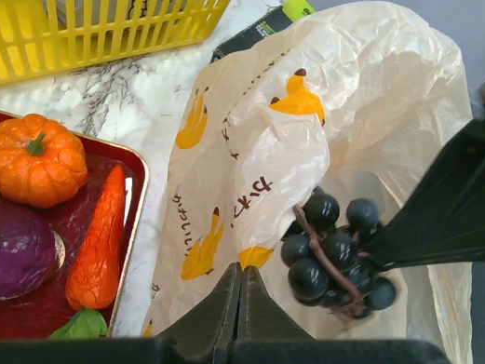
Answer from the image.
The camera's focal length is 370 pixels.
Operator: Say whether the carrot is left of the gripper. (yes/no)
Robot: Yes.
Operator: For the purple onion, what's the left/right correction for the gripper, in mm?
Robot: left: 183
Operator: The gripper tips — how far from the red tray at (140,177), in mm? Number only.
Robot: 259
Operator: Looking at this photo, what's the depth of the carrot, in mm? Number only.
Robot: 315
Operator: How far must the jaws travel forward to reach the level of the purple onion, in mm? Number only.
Robot: 76
